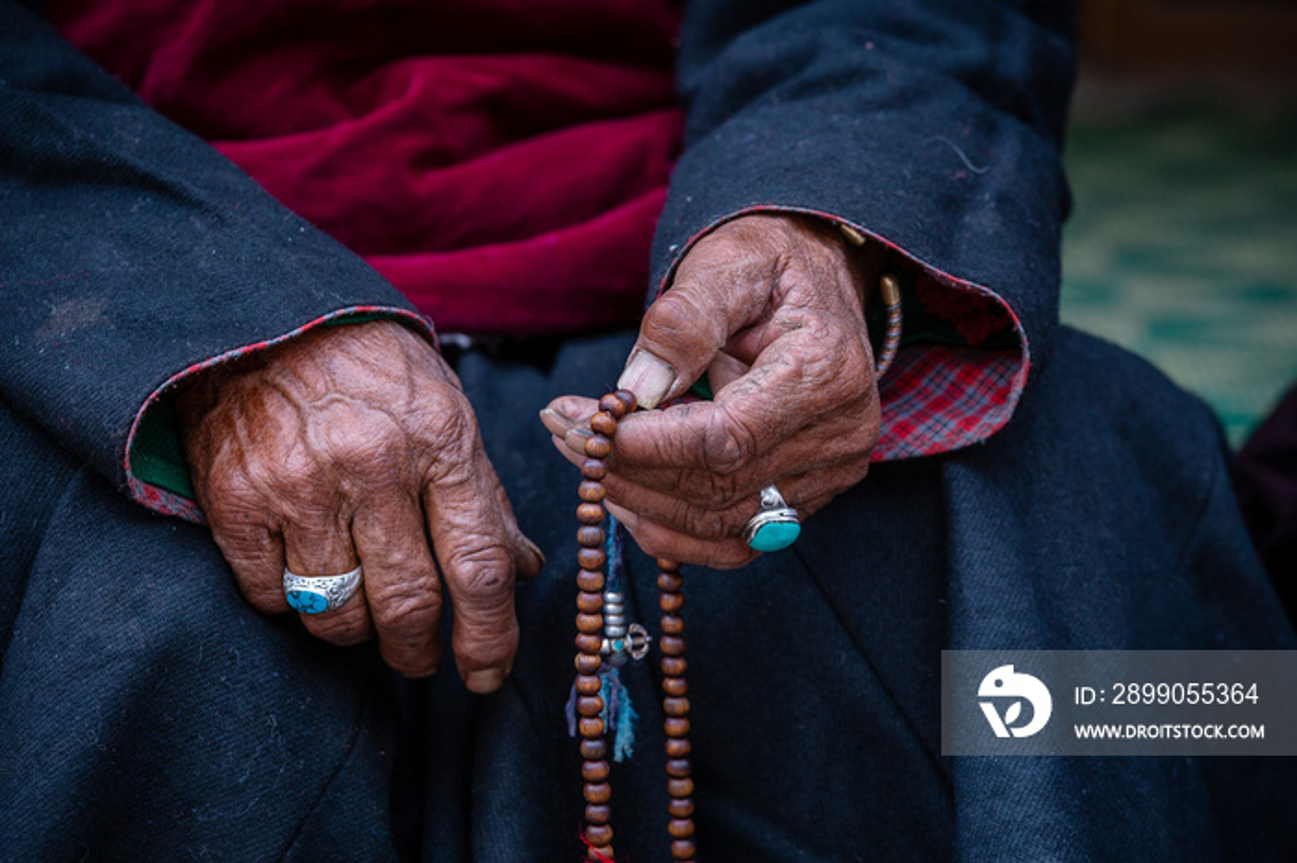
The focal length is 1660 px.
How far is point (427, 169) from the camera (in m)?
0.661
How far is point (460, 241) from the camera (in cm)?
66.0
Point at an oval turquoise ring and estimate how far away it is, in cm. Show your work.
Position in the image: (319, 591)
Opposite edges: (284, 595), (358, 586)
Apparent span = √((358 − 284)² + (595 − 586)²) = 75 px
Real span ≈ 2.3 cm
Distance from the camera = focal length × real span / apparent span = 1660 × 2.3 / 75 = 50.9 cm
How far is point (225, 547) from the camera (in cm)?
51.5
